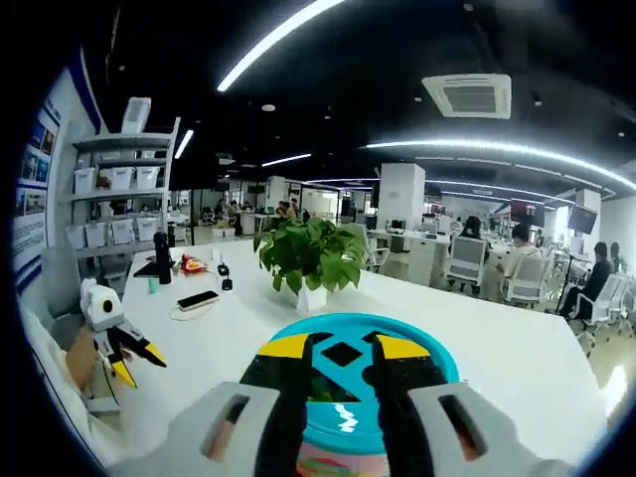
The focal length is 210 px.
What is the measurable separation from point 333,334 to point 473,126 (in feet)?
11.584

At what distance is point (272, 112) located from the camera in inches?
115.43

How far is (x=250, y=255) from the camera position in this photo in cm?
134.3

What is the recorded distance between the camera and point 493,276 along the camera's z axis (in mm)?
2149

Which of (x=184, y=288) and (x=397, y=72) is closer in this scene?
(x=184, y=288)

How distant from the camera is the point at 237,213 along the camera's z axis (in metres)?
6.024

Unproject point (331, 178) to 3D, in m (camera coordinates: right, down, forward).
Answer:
(-0.112, -1.825, 5.752)

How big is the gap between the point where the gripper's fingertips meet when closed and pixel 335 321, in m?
0.147

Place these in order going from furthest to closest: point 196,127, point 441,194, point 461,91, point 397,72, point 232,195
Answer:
point 232,195 → point 441,194 → point 196,127 → point 397,72 → point 461,91

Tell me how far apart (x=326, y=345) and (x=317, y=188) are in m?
5.790

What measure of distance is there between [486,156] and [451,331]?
476.7 cm

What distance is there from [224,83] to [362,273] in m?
2.666

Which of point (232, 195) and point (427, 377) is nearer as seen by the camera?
point (427, 377)

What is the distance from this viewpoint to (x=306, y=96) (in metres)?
2.449

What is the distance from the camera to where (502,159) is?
3337mm

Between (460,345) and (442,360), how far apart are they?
42.2 cm

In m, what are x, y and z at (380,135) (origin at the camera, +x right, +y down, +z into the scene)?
(0.859, -2.057, 3.583)

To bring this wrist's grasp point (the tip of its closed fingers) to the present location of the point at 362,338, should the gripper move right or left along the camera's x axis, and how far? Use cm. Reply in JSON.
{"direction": "right", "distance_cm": 2.2}

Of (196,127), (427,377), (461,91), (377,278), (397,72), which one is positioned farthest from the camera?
(196,127)

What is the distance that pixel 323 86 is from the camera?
2.178 metres

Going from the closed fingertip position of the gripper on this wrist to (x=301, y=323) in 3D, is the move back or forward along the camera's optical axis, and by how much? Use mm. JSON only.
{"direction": "forward", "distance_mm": 123}

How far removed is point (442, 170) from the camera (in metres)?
5.033

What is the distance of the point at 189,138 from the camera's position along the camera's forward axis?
10.985 feet

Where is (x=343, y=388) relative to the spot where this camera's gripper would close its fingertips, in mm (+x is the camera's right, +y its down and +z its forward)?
(-4, 75, 27)

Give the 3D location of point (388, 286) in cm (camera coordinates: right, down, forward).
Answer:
(25.1, 21.0, 96.1)

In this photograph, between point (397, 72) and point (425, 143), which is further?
point (425, 143)

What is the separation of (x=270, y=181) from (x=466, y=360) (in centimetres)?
615.6
